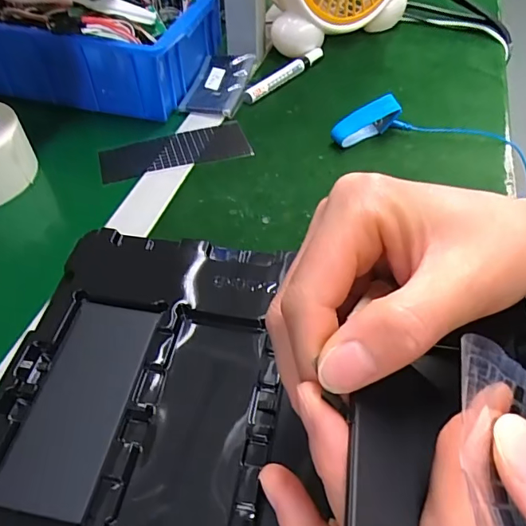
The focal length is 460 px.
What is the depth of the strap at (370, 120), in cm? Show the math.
Edges: (333, 141), (400, 105)
True size across the view ≈ 7.6 cm
Size in pixels = √((400 − 333)² + (141 − 105)²) = 76 px
Distance from the camera = focal length × true size ÷ size in pixels = 460 × 7.6 ÷ 76 = 46.0 cm
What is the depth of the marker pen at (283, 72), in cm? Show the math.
Edges: (244, 99), (323, 51)
True size across the view ≈ 11.0 cm
Size in pixels = √((323 − 244)² + (99 − 51)²) = 92 px
Distance from the camera = focal length × true size ÷ size in pixels = 460 × 11.0 ÷ 92 = 55.0 cm
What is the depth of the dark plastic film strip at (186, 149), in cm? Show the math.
Edges: (99, 166), (246, 137)
True size across the view ≈ 14.9 cm
Size in pixels = √((246 − 99)² + (166 − 137)²) = 150 px
Distance from the camera = focal length × true size ÷ size in pixels = 460 × 14.9 ÷ 150 = 45.7 cm
